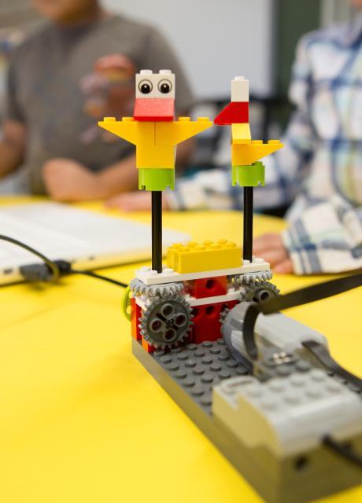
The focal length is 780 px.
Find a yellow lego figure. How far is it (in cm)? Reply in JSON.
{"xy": [155, 142], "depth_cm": 31.6}
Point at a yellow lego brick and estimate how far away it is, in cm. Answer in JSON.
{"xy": [204, 256], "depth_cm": 32.9}
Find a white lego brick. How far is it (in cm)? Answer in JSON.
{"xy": [175, 276], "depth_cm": 32.5}
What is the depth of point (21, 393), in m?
0.316
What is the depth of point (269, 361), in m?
0.281
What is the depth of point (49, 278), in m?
0.456
